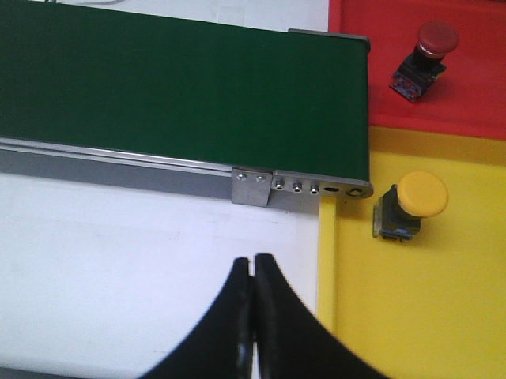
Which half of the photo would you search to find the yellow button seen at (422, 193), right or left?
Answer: Right
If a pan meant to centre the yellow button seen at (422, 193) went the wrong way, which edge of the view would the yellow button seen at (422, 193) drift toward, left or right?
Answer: Right
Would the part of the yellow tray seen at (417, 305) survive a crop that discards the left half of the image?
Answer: Yes
